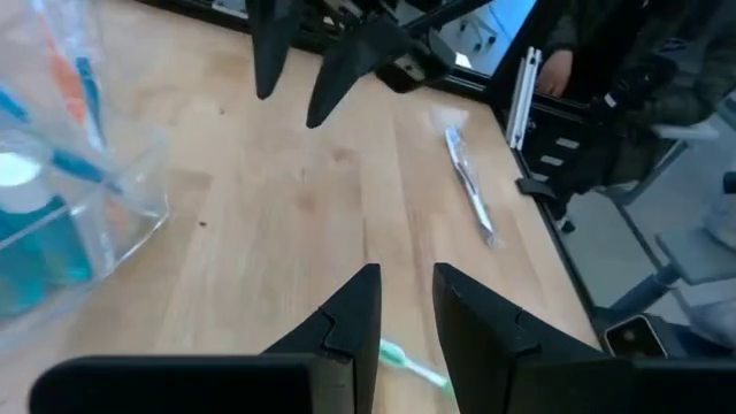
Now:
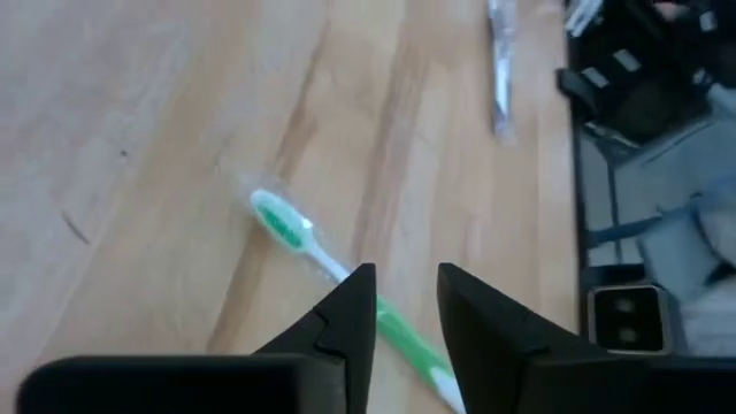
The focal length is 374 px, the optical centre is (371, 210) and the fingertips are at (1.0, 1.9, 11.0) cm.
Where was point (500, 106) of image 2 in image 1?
[486, 226]
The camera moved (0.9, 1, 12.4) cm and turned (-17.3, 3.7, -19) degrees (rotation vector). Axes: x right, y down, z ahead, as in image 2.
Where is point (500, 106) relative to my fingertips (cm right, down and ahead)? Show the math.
Same point in image 1: (486, 226)
Lens distortion: small
Corrected for the turn = (486, 226) rotated by (17.3, -3.7, 19) degrees = (469, 147)
Disparity in y = 147 - 106 = 41 px
Pixels from centre = 147 - 210 = -63 px
Depth = (focal length * move down - pixels from centre * move ahead) / disparity = (374 * 1 - (-63) * 12.4) / 41 = (374 - (-781.2)) / 41 = 1155.2 / 41 = 28.2 cm
Right of the camera = (x - centre x) * depth / focal length = (500 - 371) * 28.2 / 374 = 9.7 cm
Down from the camera = (y - centre y) * depth / focal length = (106 - 210) * 28.2 / 374 = -7.8 cm
From the fingertips = (right, down, depth) - fingertips = (9.7, -7.8, 28.2) - (1.0, 1.9, 11.0) = (8.7, -9.7, 17.2) cm
If I closed now, would that point be between the fingertips? no
